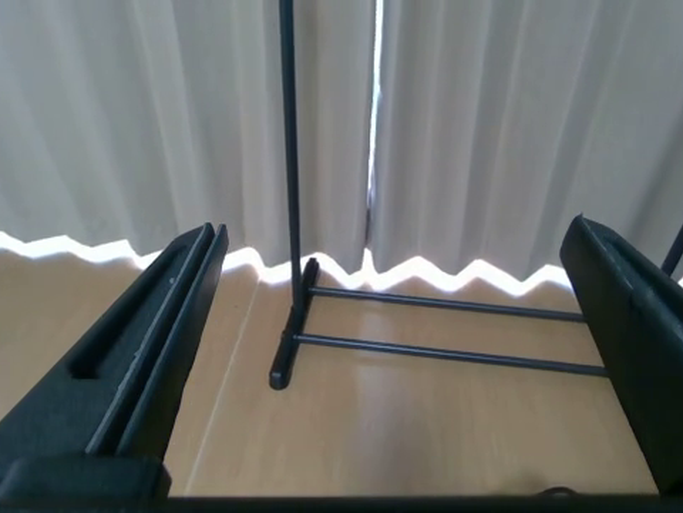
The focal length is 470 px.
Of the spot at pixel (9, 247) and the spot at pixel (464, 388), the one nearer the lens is the spot at pixel (464, 388).
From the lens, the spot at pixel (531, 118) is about 94.8 cm away.
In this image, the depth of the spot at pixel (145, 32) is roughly 92.9 cm.
